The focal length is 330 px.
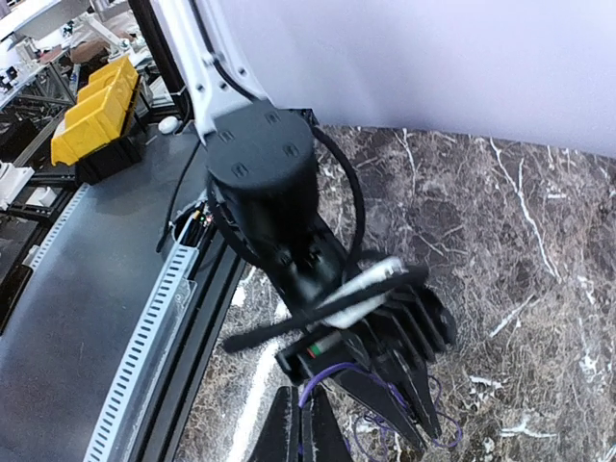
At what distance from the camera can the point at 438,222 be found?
1.397ft

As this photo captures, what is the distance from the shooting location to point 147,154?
66.5cm

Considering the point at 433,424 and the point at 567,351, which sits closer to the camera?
the point at 433,424

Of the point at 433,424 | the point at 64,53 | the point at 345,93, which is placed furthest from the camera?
the point at 64,53

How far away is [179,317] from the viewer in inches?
16.01

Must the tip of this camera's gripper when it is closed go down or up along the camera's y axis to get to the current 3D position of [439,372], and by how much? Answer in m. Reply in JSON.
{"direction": "down", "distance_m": 0.099}

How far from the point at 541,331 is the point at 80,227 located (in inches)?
30.81

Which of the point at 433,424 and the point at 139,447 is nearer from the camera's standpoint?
the point at 433,424

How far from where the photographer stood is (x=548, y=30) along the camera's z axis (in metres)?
0.359

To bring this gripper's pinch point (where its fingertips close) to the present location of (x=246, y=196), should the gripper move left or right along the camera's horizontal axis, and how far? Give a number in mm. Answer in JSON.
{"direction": "left", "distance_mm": 26}

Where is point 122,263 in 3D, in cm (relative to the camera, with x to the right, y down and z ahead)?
(-28.8, 5.1, 48.5)

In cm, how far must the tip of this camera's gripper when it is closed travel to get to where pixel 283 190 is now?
9.8

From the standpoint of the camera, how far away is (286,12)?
1.586 ft

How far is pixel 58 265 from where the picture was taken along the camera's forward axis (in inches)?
20.26

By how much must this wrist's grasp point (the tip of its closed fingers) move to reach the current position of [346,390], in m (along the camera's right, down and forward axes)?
(0.026, 0.037, 0.076)

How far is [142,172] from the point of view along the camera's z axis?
2.046ft

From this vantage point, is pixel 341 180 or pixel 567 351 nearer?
pixel 567 351

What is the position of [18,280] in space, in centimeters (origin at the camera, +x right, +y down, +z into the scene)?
(-58.4, 10.2, 51.0)

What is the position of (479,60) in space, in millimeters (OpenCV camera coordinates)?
(308, -292, 453)

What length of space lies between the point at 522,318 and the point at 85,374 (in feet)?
1.907

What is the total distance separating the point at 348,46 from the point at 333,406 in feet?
1.794

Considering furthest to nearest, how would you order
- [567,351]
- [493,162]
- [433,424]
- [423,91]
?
[423,91]
[493,162]
[567,351]
[433,424]

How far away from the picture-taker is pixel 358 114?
24.45 inches

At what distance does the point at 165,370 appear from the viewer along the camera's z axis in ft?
1.198

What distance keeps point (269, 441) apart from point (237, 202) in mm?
123

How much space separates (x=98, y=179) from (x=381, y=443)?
2.367ft

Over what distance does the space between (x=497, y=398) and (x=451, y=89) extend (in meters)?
0.500
